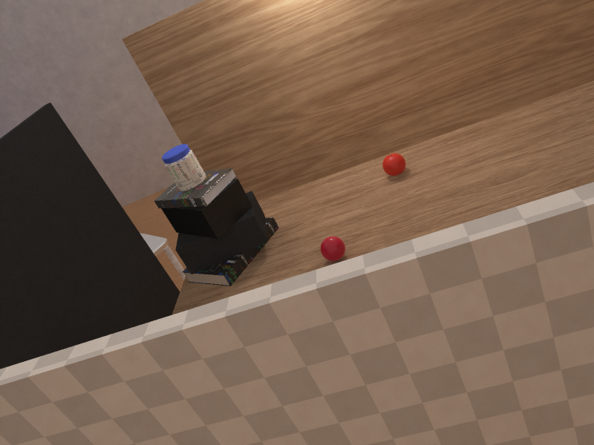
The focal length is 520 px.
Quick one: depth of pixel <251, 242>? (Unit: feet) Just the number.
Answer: 4.3
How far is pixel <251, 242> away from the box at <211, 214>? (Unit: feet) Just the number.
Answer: 0.4
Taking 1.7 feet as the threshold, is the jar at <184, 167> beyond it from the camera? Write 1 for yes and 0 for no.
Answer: 1
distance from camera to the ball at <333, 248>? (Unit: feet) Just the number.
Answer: 3.8
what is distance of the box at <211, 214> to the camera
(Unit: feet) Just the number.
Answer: 4.1
